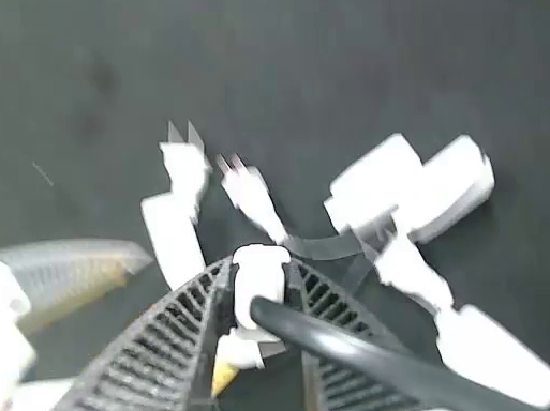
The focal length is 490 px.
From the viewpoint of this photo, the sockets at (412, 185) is 26.3 centimetres away.
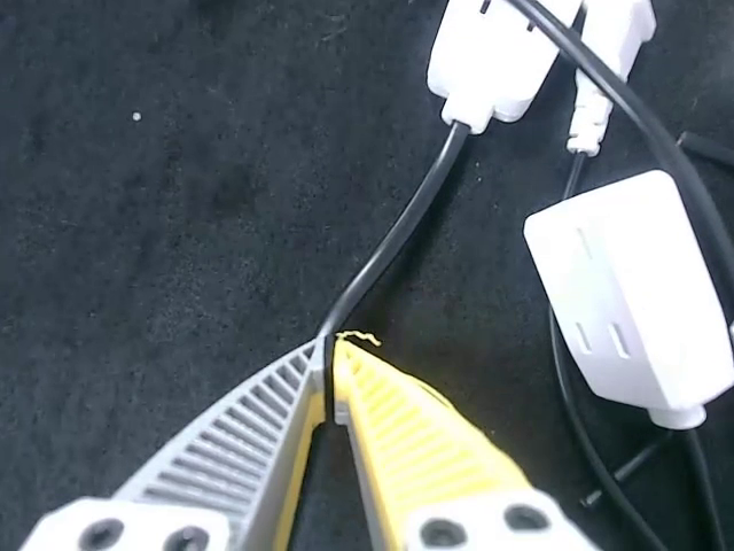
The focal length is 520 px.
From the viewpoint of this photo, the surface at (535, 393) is 13.7 centimetres away.
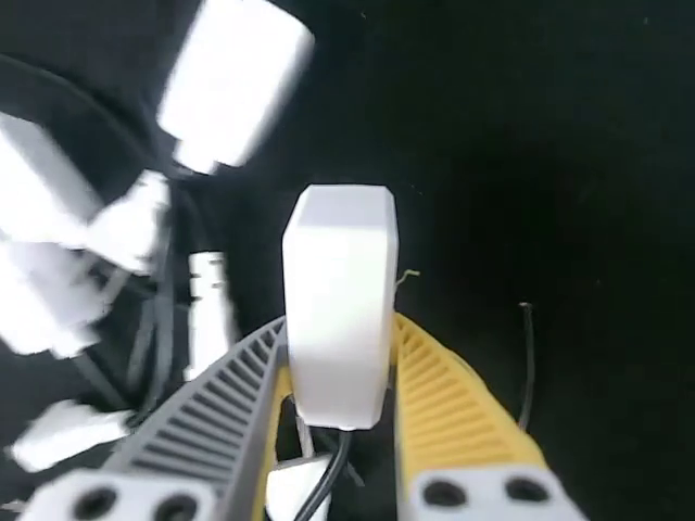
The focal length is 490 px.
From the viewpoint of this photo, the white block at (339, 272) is 10.3 centimetres away.
